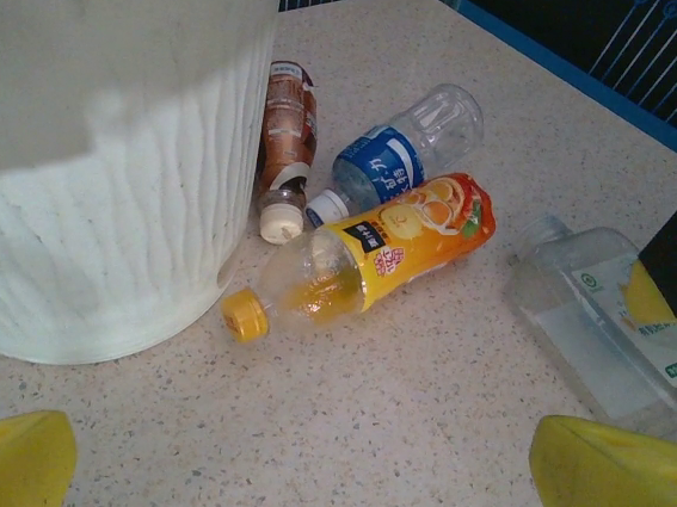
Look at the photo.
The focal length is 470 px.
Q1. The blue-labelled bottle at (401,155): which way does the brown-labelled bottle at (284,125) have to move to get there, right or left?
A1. Right.

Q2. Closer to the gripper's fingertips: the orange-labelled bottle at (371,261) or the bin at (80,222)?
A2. The bin.

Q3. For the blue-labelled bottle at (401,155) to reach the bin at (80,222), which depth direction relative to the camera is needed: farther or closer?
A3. Closer.

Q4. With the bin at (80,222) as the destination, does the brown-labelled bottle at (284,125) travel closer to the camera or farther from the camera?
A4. Closer.

